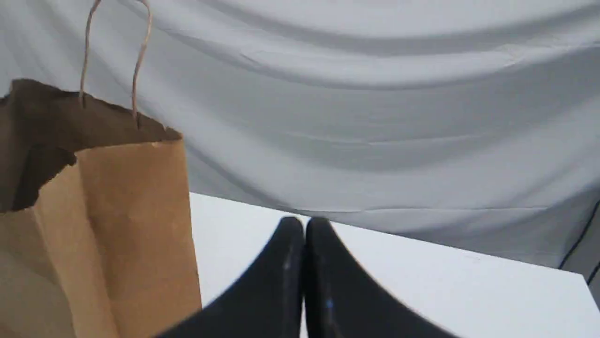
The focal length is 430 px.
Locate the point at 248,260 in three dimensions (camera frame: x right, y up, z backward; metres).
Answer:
(-0.079, -0.162, -0.601)

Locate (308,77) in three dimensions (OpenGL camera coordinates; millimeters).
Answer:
(10, 174, -1096)

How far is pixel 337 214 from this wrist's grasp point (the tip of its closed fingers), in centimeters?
123.9

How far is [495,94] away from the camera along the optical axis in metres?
1.055

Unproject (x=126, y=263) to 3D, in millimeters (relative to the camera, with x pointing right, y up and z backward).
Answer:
(-137, -91, -330)

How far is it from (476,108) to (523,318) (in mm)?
645

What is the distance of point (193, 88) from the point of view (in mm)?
1197

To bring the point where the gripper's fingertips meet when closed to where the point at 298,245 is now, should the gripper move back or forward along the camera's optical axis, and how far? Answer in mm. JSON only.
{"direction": "back", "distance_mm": 24}

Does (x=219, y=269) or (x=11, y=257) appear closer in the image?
(x=11, y=257)

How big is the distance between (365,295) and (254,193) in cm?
129.8

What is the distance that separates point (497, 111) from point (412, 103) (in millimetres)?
214

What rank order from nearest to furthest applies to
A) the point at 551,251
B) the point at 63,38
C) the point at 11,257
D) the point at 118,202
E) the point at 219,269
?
the point at 11,257
the point at 118,202
the point at 219,269
the point at 63,38
the point at 551,251

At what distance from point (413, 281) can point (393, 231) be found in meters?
0.750

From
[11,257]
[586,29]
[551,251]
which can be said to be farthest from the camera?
[551,251]

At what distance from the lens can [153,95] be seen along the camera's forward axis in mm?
1236

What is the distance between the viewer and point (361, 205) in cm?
131.7

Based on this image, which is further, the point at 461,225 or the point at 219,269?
the point at 461,225

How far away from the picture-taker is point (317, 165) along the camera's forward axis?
1.269 meters

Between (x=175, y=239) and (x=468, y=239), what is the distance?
115.0cm

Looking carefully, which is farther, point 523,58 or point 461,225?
point 461,225

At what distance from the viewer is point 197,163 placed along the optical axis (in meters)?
1.324

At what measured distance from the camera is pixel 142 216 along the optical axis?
318 millimetres

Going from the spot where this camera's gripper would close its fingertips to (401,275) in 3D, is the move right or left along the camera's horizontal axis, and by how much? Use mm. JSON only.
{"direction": "right", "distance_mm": 136}

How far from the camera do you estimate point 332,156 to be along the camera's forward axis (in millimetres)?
1243

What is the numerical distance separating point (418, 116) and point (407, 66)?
0.498 feet

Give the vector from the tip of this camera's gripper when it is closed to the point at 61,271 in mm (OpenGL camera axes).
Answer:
(-148, -47, -141)

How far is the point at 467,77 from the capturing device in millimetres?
1029
